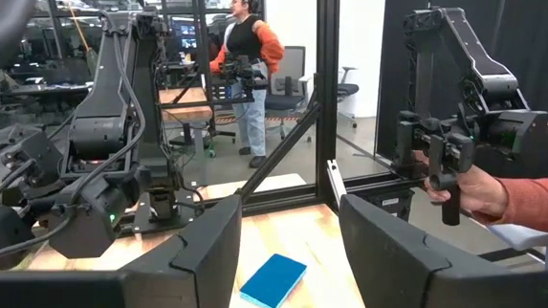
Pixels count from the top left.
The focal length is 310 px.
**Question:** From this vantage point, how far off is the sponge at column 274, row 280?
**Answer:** Approximately 47.4 cm

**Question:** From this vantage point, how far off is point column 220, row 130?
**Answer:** Approximately 370.6 cm

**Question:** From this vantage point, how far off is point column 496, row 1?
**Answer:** Approximately 192.8 cm

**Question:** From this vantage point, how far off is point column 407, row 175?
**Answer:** Approximately 77.2 cm

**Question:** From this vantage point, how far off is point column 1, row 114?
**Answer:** Approximately 342.5 cm

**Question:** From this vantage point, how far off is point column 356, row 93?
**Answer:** Approximately 375.8 cm

